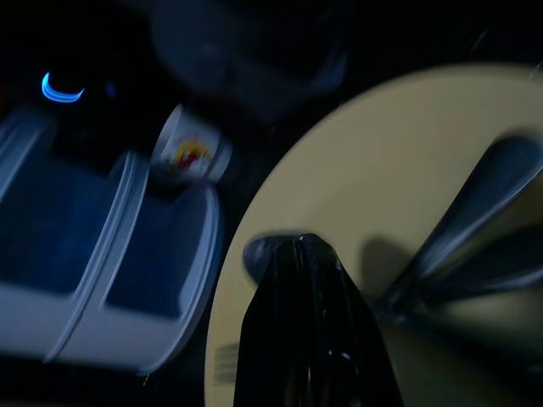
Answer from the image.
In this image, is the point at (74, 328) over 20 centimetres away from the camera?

yes

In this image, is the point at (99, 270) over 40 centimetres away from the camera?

no

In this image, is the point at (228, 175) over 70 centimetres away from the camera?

no

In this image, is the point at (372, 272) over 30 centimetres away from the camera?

no

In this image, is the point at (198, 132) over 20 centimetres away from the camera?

yes

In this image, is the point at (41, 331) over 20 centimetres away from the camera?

yes

